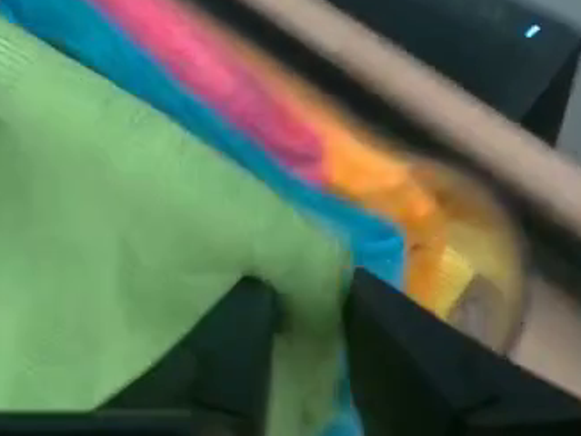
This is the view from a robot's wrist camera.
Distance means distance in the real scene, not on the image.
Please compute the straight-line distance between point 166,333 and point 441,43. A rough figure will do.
roughly 560 millimetres
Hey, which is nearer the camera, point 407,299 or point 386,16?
point 407,299
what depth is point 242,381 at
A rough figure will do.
roughly 65 millimetres
